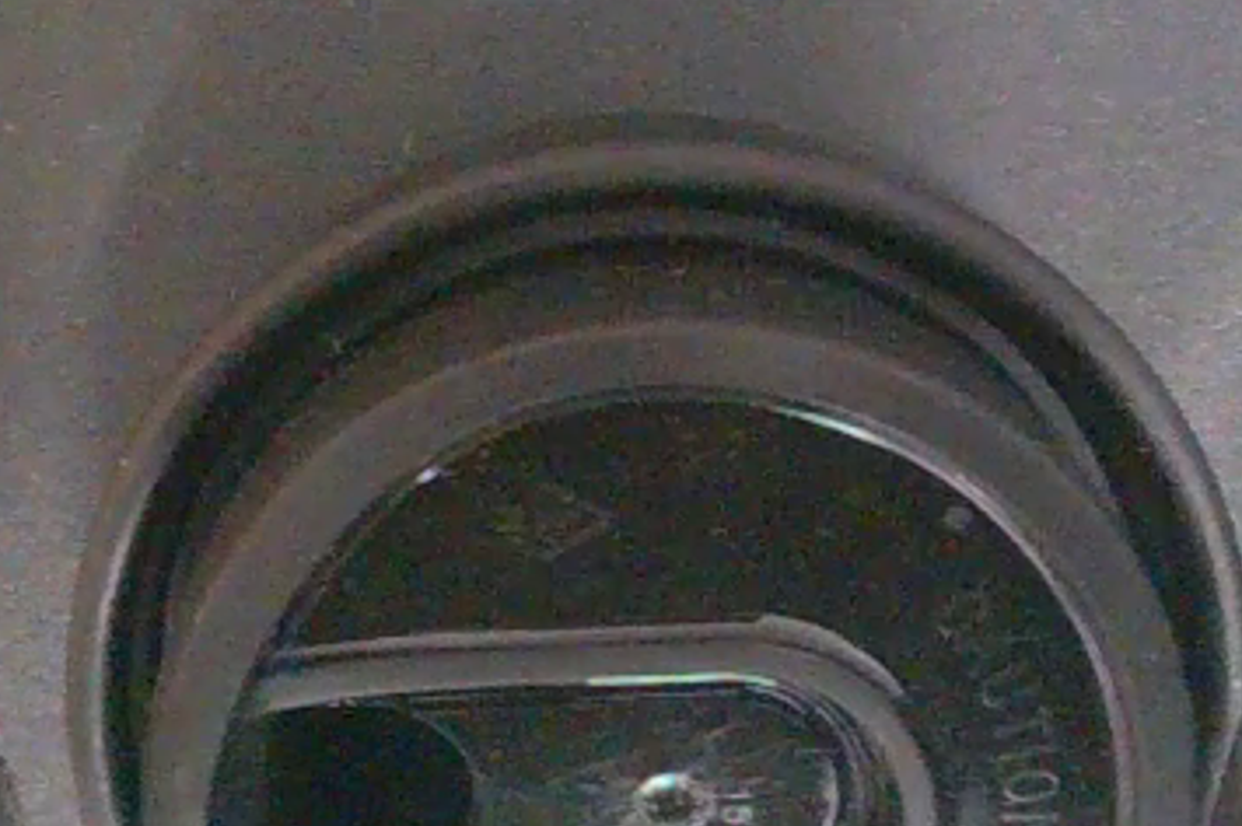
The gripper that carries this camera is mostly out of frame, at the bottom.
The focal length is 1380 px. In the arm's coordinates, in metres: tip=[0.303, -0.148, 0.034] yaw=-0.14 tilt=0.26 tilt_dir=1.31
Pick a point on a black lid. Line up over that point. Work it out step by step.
Black lid: at (662, 666)
Spot straight below the gripper: (617, 795)
Error right in the picture ≈ 0.002 m
Error up in the picture ≈ 0.013 m
Picture right, in the arm's axes = (cos(yaw), sin(yaw)) = (cos(-0.14), sin(-0.14)) = (0.990, -0.140)
Picture up, in the arm's axes = (-sin(yaw), cos(yaw)) = (0.140, 0.990)
Move = error right · picture right + error up · picture up = 0.002 · (0.990, -0.140) + 0.013 · (0.140, 0.990) = (0.004, 0.013) m
Goal = tip + move = (0.303, -0.148) + (0.004, 0.013) = (0.307, -0.135) m
Length of the move = √(0.004² + 0.013²) = 0.014 m
Lined up already (within 0.02 m)? 0.014 < 0.02, so yes
